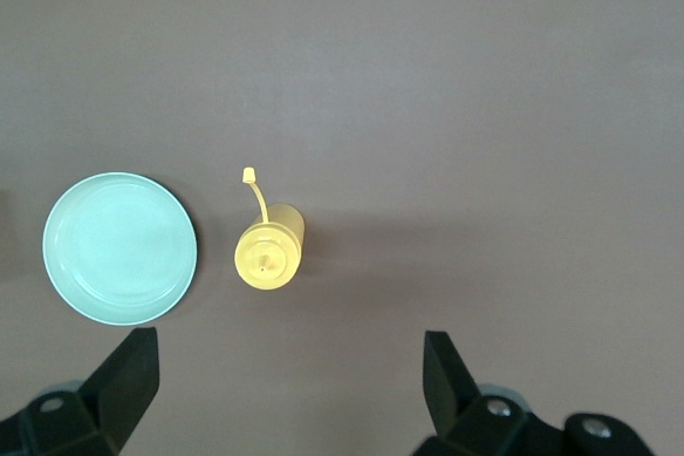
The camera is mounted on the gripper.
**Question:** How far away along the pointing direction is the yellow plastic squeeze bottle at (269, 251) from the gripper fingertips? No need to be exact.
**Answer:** Estimated 0.25m.

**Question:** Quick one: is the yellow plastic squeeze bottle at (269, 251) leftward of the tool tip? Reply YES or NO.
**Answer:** YES

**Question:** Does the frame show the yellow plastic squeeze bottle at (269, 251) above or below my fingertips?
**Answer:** In the frame, the yellow plastic squeeze bottle at (269, 251) is above the fingertips.

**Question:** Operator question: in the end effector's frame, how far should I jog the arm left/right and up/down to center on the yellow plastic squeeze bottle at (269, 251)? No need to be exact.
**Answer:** Shift 0.04m left and 0.04m down.

